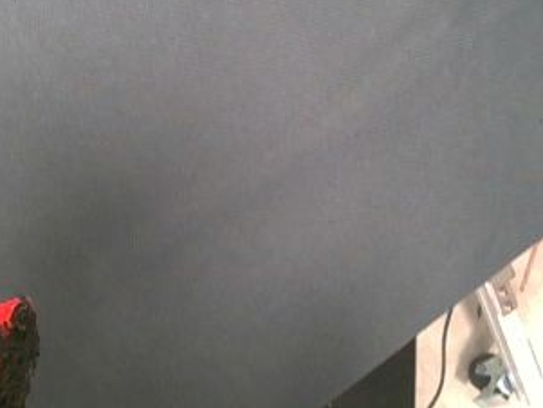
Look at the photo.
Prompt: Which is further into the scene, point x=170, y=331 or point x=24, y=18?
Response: point x=170, y=331

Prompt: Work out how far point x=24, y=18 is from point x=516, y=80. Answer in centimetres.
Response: around 13.9 cm

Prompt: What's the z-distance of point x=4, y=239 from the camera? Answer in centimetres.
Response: around 14.9 cm

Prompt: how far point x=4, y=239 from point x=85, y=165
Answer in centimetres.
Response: around 2.4 cm

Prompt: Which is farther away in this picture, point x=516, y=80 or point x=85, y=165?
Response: point x=516, y=80

